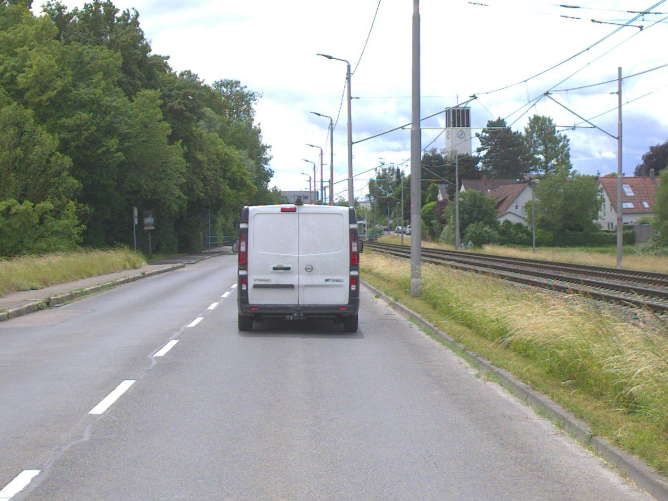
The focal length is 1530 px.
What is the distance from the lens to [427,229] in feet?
105

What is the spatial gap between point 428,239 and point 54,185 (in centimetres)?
4593

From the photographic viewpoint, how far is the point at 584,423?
1198 cm

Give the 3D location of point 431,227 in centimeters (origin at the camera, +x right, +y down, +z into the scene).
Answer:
(204, -47, 3203)

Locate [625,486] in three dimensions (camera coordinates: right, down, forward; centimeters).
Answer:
(182, 146, 959)

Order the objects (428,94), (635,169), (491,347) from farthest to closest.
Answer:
(635,169) → (428,94) → (491,347)

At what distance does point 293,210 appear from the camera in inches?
875

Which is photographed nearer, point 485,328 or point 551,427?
point 551,427

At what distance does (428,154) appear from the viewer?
31982 mm

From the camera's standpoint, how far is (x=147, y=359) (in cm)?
1839

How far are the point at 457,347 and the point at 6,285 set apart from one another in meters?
18.4

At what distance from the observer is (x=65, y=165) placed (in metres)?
79.5

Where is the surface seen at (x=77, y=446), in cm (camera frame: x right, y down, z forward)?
(-182, 138, 1084)

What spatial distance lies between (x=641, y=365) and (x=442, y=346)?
901 centimetres

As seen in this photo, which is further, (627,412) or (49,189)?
(49,189)

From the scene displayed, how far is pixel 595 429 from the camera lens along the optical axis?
11664mm

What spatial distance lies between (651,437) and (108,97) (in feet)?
232

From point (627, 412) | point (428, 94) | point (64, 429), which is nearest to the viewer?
point (64, 429)

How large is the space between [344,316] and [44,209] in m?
50.3

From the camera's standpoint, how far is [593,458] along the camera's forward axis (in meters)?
10.7

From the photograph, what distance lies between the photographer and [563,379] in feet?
50.6

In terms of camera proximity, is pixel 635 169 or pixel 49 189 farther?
pixel 49 189

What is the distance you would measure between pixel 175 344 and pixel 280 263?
219 centimetres
